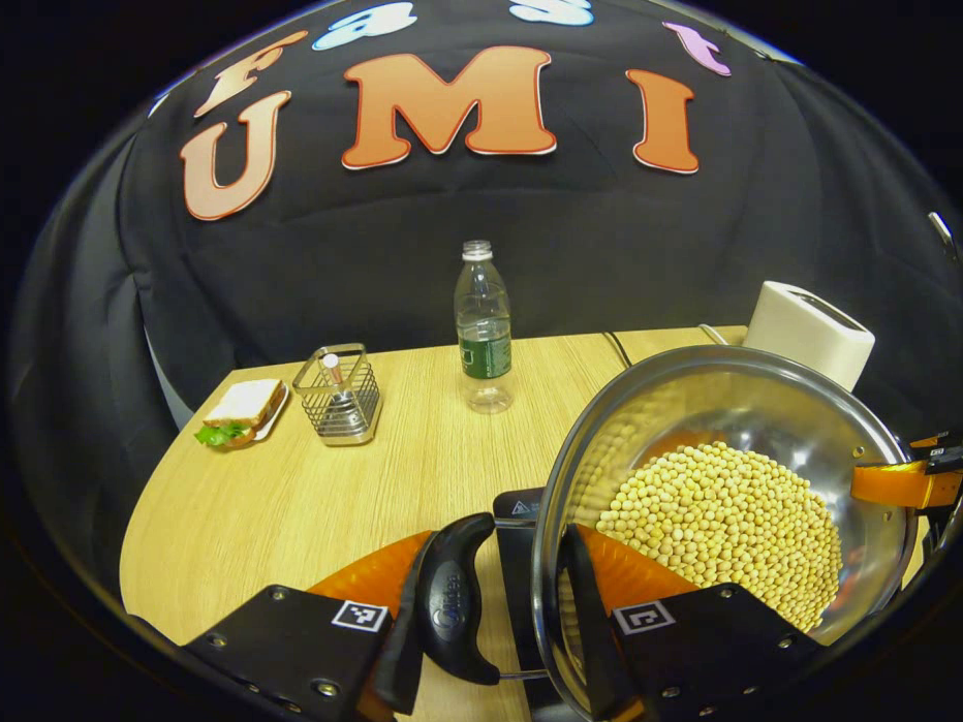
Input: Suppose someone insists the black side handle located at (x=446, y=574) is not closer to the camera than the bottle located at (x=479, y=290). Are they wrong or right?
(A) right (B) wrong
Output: (B)
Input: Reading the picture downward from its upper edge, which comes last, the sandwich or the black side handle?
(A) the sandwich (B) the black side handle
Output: (B)
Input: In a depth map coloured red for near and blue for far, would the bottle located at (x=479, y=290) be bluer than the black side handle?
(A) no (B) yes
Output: (B)
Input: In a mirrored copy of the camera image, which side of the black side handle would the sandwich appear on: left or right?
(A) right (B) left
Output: (A)
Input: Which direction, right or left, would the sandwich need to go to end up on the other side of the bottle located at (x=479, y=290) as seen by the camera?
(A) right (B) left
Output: (A)
